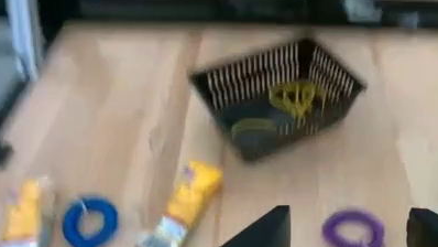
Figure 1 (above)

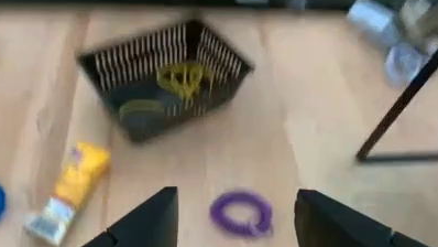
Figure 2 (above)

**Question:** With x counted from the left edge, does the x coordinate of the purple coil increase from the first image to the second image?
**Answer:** No

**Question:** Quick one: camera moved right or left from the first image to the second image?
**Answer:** Right

